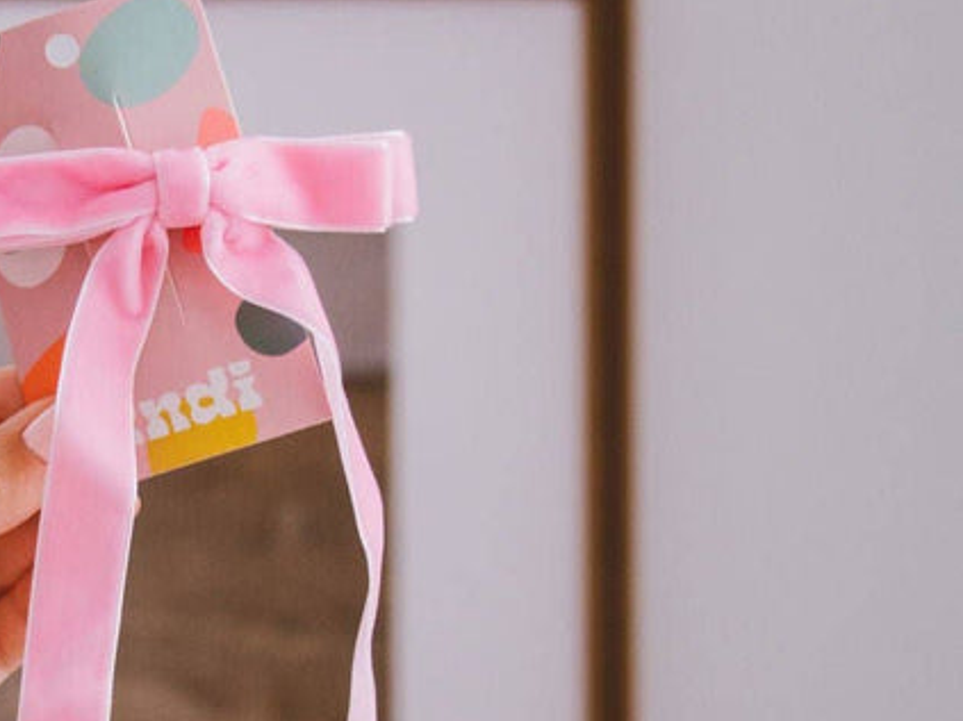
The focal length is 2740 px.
I'd like the distance from the camera to the pink cardboard hang tag.
(A) 32.5 centimeters
(B) 53.3 centimeters
B
The pink velvet bow @ (94, 587) to the pink cardboard hang tag @ (144, 110), how far?
(A) 5.3 centimeters
(B) 16.7 centimeters
(C) 9.4 centimeters
(D) 29.7 centimeters
C
